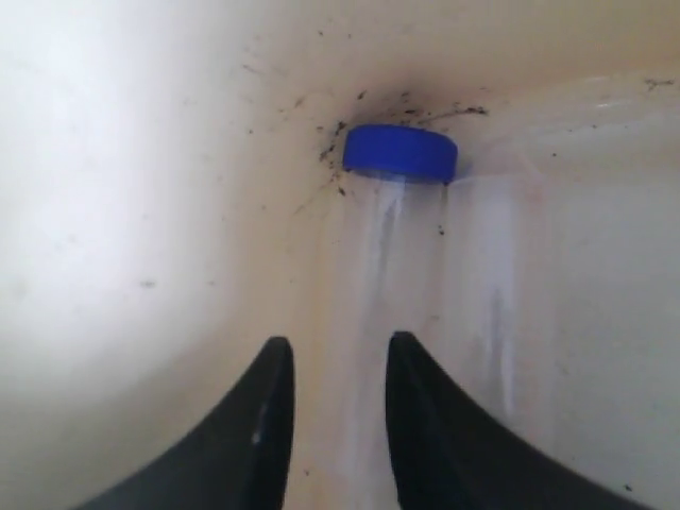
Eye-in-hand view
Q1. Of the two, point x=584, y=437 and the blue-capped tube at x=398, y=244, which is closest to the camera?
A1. Point x=584, y=437.

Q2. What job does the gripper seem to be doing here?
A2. Picking up a tube

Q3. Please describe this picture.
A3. Two dark gripper fingers reach over clear tubes, one with a blue cap, lying on a pale surface scattered with dark specks.

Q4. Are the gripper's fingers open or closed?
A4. The fingers are open, with a gap between them.

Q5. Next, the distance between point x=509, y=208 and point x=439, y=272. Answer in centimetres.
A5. 2.9cm.

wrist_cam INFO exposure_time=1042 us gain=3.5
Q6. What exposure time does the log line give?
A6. 1042 us

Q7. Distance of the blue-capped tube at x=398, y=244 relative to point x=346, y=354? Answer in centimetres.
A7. 4.0cm.

